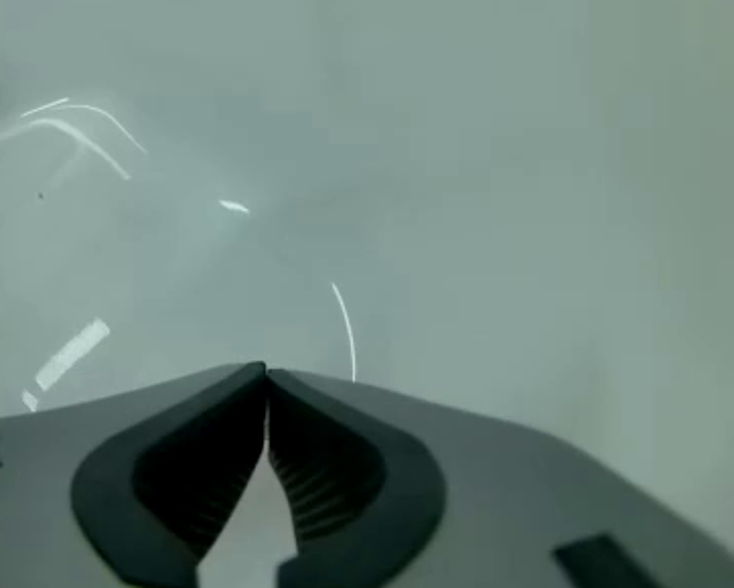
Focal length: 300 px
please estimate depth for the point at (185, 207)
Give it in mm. The point at (185, 207) sits about 290 millimetres away.
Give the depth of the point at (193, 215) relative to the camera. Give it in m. Looks like 0.294 metres.
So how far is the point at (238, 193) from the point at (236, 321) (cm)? Roughly 14.2 centimetres in a straight line.
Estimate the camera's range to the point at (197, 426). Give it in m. About 0.072 metres from the camera.
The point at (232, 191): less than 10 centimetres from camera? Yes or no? No
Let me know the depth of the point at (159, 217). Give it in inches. About 11.1 inches.
